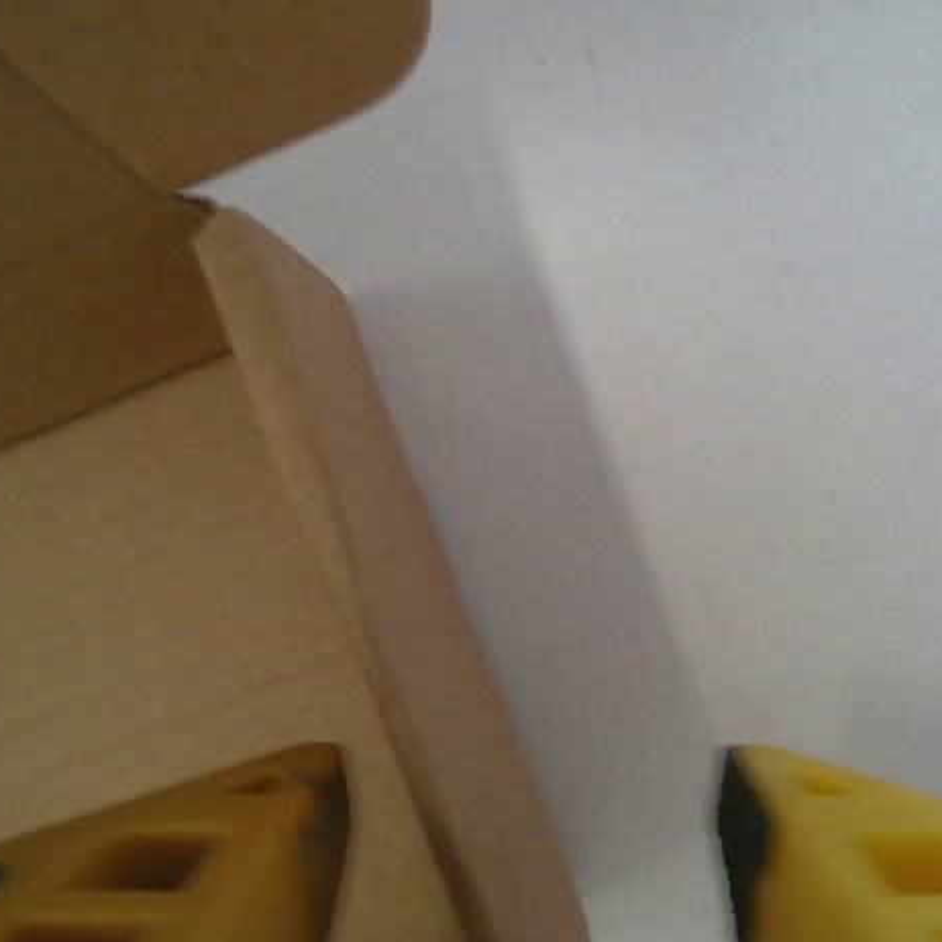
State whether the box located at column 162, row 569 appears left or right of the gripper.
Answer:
Left, no doubt.
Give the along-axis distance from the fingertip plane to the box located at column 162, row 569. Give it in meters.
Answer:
About 0.040 meters along the axis.
